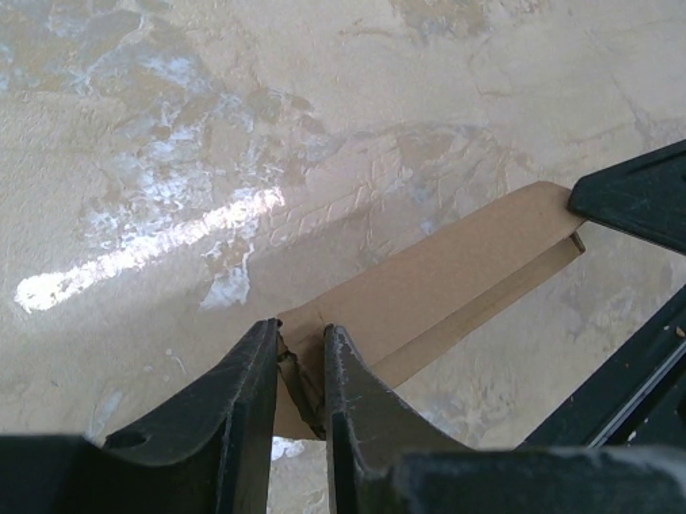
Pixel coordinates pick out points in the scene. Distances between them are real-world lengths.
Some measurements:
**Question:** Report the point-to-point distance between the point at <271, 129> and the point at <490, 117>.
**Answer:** 14.4cm

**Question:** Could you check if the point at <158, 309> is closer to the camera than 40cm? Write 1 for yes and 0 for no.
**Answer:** 1

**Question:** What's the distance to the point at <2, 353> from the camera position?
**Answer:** 18.1cm

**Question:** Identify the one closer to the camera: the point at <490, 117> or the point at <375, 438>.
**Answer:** The point at <375, 438>

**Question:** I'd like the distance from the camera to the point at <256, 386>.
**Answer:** 9.9cm

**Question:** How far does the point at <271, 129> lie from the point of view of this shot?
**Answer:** 24.9cm

